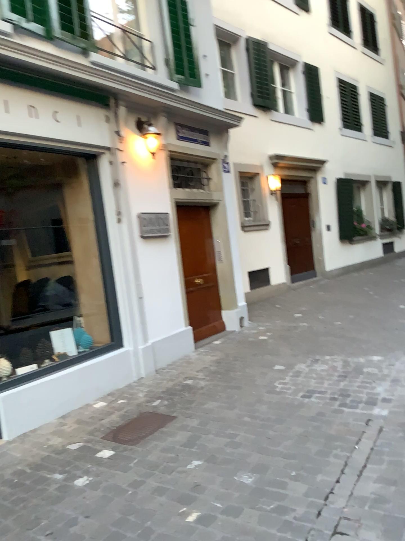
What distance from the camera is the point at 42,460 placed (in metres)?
3.10

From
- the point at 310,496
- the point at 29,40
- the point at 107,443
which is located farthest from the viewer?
the point at 29,40

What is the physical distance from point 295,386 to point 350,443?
1089 mm

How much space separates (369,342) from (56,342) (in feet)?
11.1

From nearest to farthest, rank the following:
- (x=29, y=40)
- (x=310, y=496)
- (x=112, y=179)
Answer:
(x=310, y=496) → (x=29, y=40) → (x=112, y=179)

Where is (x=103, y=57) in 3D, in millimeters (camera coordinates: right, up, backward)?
(-960, 2024, -4383)

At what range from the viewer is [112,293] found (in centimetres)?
469

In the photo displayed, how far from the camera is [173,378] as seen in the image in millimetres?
4551

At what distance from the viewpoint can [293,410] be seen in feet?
11.4

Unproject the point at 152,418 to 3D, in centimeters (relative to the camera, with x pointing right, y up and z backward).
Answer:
(-40, -123, -360)

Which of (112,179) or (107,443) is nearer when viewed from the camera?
(107,443)

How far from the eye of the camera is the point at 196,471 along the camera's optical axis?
273 cm

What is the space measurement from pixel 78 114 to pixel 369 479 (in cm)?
381

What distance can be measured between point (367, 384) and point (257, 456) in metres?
1.46

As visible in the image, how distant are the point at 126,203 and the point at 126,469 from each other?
2771mm

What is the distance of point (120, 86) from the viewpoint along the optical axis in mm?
4414

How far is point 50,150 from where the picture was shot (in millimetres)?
4340

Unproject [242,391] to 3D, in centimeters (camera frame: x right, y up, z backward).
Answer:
(36, -112, -398)

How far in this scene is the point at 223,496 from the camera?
2.44 metres

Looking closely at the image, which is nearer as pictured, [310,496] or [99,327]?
[310,496]

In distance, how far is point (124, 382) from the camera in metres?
4.54

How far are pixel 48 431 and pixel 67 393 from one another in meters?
0.46
